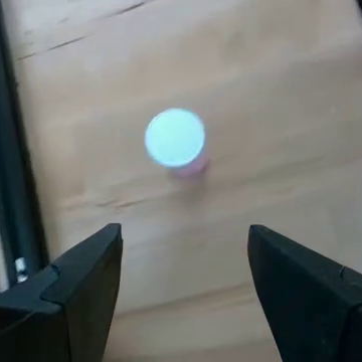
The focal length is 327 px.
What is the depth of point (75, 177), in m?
0.22
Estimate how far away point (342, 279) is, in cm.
6.9
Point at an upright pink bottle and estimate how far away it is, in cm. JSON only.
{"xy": [175, 141], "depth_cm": 14.5}
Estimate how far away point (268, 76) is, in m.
0.20
